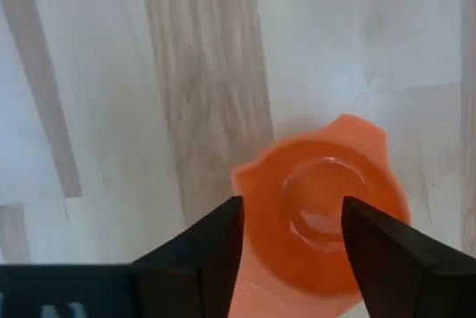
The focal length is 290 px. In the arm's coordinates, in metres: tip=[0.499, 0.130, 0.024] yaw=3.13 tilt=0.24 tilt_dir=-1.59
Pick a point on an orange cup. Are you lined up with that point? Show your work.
Orange cup: at (326, 164)
Where the gripper would land: (292, 201)
Offset right in the picture: about 0.014 m
Offset up in the picture: about 0.015 m
Picture right, in the arm's axes = (cos(yaw), sin(yaw)) = (cos(3.13), sin(3.13)) = (-1.000, 0.012)
Picture up, in the arm's axes = (-sin(yaw), cos(yaw)) = (-0.012, -1.000)
Move = offset right * picture right + offset up * picture up = 0.014 * (-1.000, 0.012) + 0.015 * (-0.012, -1.000) = (-0.014, -0.015) m
Goal = tip + move = (0.499, 0.130) + (-0.014, -0.015) = (0.485, 0.115) m
Length of the move = sqrt((-0.014)^2 + (-0.015)^2) = 0.021 m
Lined up (within 0.02 m)? 0.021 >= 0.02, so no
